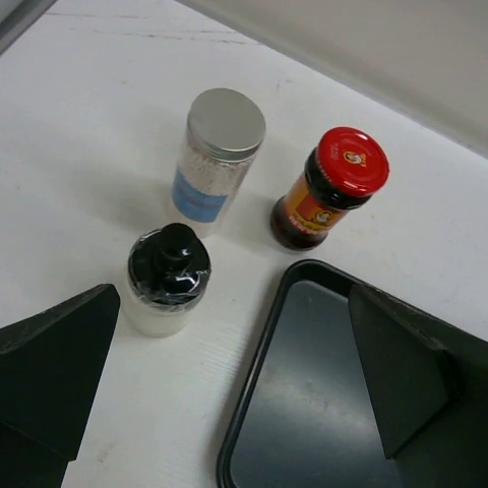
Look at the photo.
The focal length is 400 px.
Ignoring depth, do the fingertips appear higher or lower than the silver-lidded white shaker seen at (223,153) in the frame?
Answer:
lower
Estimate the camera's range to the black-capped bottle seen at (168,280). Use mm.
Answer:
265
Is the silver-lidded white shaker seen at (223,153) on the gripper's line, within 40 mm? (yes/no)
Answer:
no
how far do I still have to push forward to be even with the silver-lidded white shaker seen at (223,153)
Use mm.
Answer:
152
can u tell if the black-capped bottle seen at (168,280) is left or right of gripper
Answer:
left
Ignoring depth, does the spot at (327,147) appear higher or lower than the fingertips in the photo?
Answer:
higher
